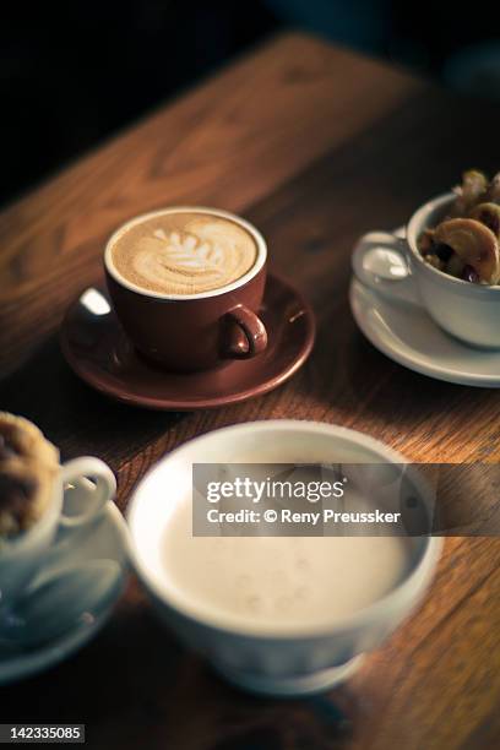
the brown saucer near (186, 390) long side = 14.2 centimetres
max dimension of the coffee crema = 8.6 centimetres
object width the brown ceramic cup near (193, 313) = 9.3 centimetres
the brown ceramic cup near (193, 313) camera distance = 78.0 centimetres
